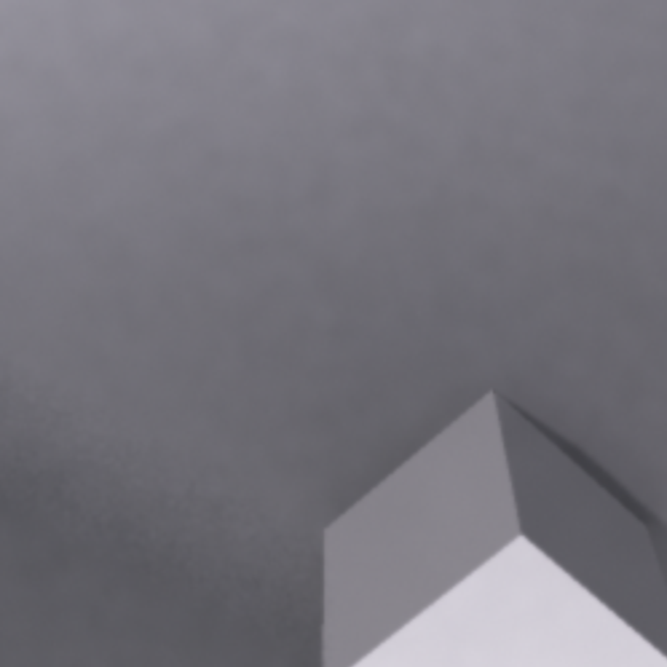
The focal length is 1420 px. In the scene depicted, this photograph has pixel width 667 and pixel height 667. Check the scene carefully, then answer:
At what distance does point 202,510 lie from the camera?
171 millimetres

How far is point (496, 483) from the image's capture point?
0.489ft

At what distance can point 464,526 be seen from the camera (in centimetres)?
14.8

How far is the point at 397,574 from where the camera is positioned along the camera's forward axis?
152 millimetres

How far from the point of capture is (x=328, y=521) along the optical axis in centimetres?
17.2

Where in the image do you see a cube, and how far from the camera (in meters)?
(499, 612), 0.144 meters
